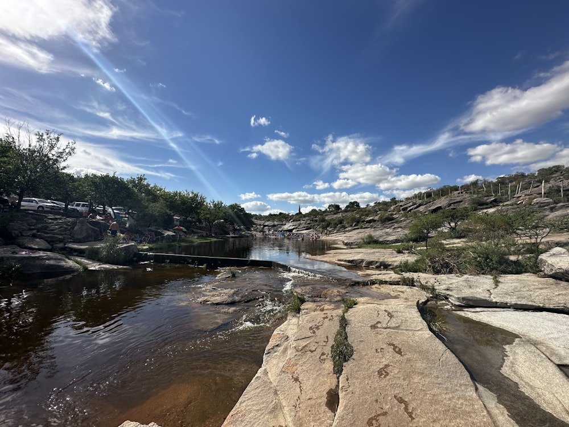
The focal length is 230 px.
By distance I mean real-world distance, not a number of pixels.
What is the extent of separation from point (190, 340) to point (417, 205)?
75.6 m

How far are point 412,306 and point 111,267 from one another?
22210 millimetres

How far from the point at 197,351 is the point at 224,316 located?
2.72 meters

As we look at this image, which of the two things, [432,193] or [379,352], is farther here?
[432,193]

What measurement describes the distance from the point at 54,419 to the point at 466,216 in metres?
42.6

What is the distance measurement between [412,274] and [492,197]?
55.3m

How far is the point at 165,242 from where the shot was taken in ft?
120

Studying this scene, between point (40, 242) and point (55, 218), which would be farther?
point (55, 218)

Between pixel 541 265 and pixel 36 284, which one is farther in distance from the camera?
pixel 36 284

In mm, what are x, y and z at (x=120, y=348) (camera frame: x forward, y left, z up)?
(7531, 5448, -4466)

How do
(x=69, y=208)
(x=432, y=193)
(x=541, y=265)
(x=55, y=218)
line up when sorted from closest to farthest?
(x=541, y=265) < (x=55, y=218) < (x=69, y=208) < (x=432, y=193)

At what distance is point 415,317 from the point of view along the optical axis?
731cm

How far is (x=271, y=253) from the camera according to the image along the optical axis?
34.9 meters

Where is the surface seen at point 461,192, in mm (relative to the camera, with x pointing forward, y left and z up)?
(65125, -50869, 5961)

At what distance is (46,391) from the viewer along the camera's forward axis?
216 inches

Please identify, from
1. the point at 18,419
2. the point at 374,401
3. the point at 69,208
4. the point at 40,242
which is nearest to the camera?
the point at 374,401

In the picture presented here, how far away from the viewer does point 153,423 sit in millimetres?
4141

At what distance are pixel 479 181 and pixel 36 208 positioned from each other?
10294 cm

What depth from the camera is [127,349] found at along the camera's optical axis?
7.45 metres

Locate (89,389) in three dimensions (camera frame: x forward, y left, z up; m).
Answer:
(5.63, 4.85, -4.37)

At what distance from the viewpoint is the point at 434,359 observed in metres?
5.08

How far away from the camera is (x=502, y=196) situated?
5362 cm

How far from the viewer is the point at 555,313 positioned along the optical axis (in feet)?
28.5
